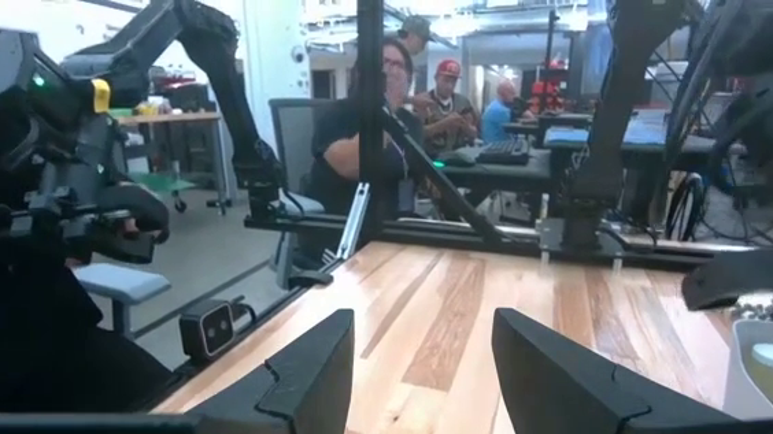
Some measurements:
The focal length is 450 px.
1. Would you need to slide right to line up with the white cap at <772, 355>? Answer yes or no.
Yes
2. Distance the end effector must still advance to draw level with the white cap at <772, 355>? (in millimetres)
177
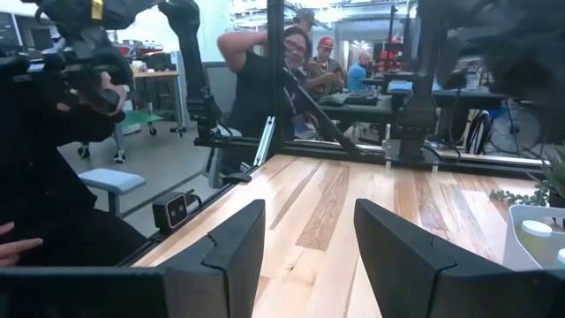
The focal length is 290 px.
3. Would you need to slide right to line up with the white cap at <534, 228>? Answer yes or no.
Yes
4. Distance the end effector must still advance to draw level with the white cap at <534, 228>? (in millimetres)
177
